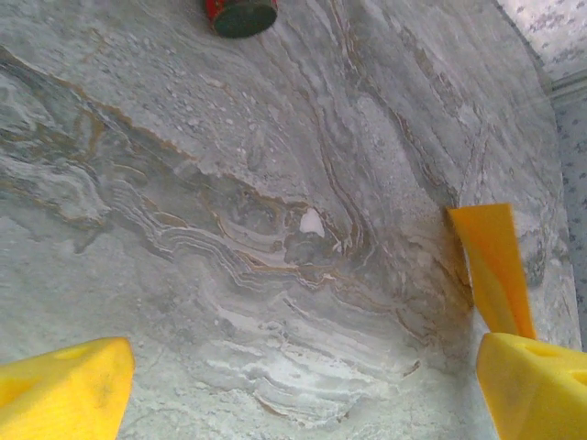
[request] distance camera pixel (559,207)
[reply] roughly 60.3 centimeters
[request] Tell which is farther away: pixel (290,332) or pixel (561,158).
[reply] pixel (561,158)
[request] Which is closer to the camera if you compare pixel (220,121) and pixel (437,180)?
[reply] pixel (220,121)
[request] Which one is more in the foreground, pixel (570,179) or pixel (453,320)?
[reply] pixel (453,320)
